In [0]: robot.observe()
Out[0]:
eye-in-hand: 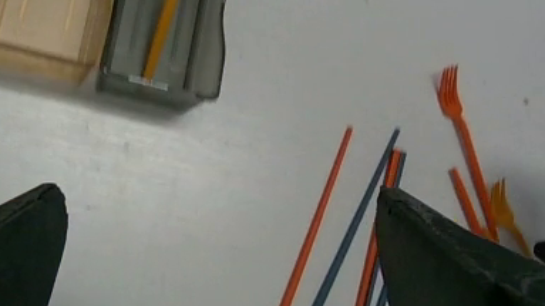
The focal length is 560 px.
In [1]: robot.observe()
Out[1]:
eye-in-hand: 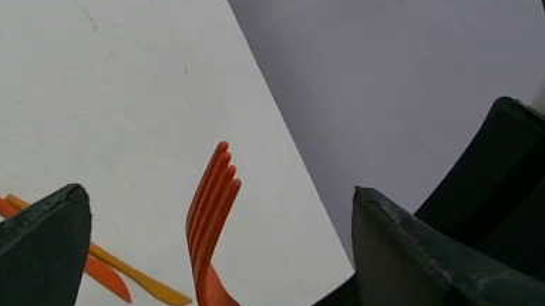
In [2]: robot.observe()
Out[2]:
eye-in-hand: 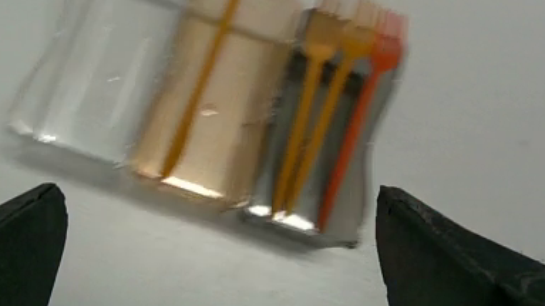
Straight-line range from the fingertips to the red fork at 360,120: 29 centimeters.
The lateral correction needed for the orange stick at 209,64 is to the left.
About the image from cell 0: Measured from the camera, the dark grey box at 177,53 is 44 centimeters away.
